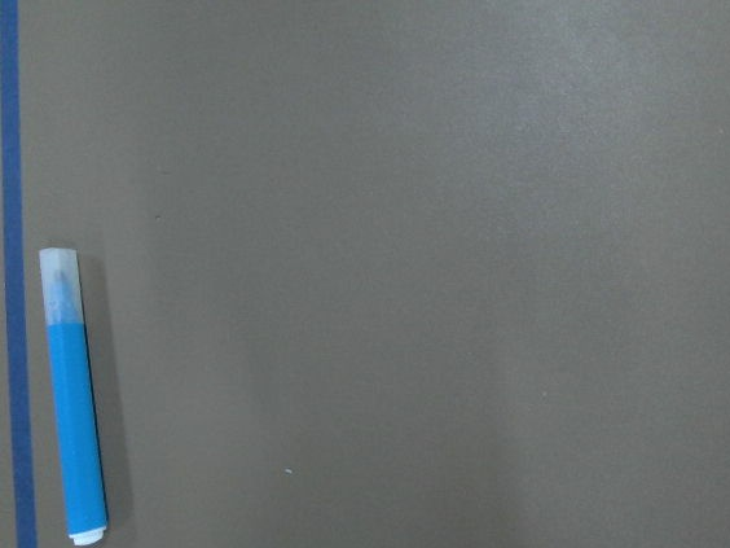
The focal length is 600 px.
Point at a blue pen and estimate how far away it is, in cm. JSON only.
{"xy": [58, 262], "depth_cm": 27.3}
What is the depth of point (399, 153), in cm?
27.0
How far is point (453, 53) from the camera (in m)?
0.272
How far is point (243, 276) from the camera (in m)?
0.274
